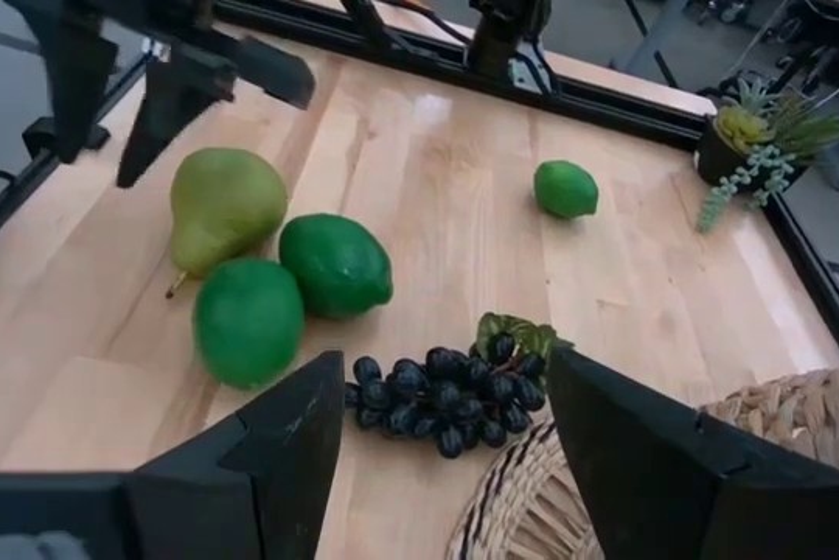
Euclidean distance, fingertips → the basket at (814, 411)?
150 millimetres
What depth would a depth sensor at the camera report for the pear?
351 millimetres
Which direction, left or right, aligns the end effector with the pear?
Left
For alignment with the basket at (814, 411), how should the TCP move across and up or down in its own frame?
134 millimetres to the right, then 46 millimetres down
